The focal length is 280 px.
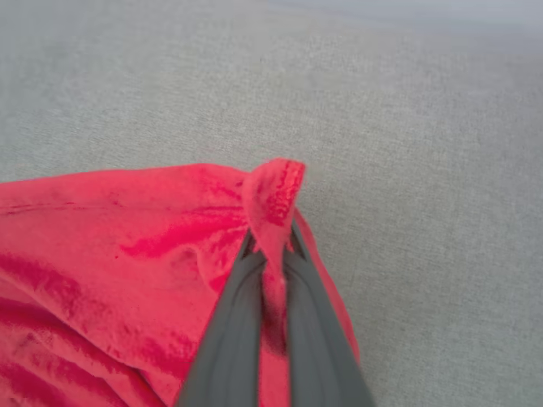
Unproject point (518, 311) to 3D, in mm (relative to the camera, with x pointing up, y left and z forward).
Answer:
(-84, -191, 208)

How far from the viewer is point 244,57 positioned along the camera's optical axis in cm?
28.1

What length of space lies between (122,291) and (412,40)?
0.355m

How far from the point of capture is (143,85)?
0.918ft

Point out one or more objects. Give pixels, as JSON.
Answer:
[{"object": "garment", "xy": [76, 254]}]

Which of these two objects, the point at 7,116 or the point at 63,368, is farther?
the point at 7,116

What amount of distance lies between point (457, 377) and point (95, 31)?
492mm

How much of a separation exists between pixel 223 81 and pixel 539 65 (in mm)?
319

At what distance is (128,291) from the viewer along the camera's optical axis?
202 mm

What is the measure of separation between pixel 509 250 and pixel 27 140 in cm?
46.3

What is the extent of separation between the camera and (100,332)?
8.20 inches

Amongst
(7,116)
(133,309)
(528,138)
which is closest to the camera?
(133,309)

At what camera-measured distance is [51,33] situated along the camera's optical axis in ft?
1.035

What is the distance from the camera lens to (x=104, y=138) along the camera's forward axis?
0.267 m

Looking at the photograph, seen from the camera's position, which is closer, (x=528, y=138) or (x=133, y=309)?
(x=133, y=309)

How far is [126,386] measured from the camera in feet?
0.673

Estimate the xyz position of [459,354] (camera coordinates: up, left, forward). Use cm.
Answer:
(-11.5, -14.3, 20.6)

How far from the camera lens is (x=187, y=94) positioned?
0.893ft
